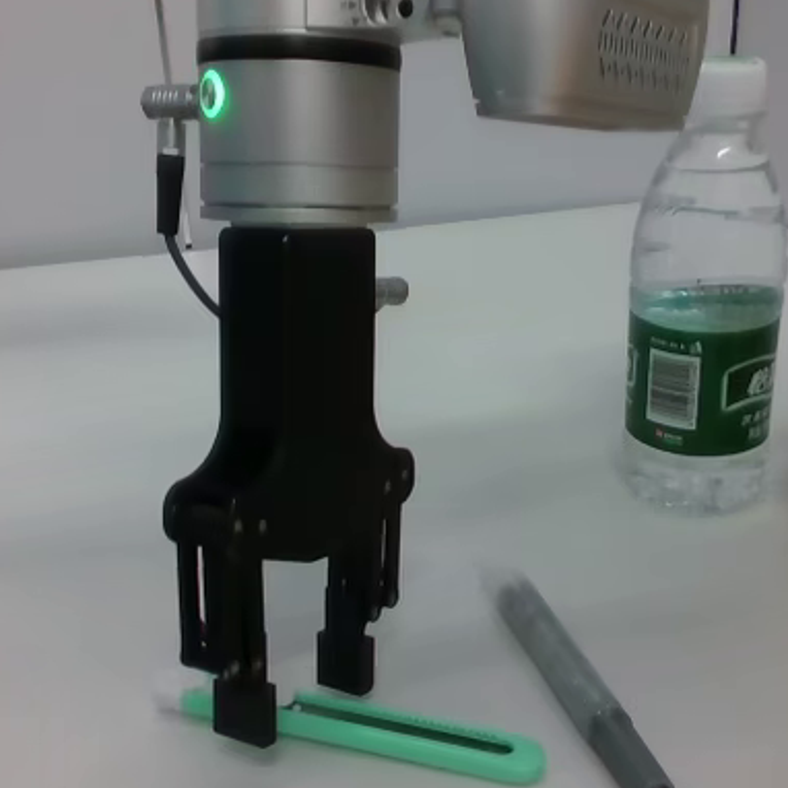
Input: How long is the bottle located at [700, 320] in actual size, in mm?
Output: 180 mm.
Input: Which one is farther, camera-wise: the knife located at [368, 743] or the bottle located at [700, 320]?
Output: I think the bottle.
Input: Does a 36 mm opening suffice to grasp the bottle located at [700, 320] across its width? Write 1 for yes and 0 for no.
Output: 0
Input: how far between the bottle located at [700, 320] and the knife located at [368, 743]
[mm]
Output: Roughly 209 mm in a straight line.
